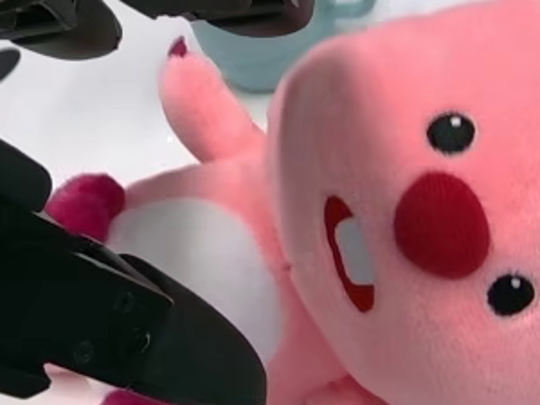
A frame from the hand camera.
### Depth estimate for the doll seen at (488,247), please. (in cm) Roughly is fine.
About 15 centimeters from the camera.

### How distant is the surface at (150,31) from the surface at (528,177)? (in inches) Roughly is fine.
14 inches or so.

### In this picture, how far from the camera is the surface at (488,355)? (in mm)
Around 155 millimeters.

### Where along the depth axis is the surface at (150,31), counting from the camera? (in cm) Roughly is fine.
It's roughly 46 centimeters from the lens.

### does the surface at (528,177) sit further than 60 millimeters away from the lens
Yes

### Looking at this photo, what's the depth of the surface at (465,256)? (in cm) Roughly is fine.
Somewhere near 15 centimeters.

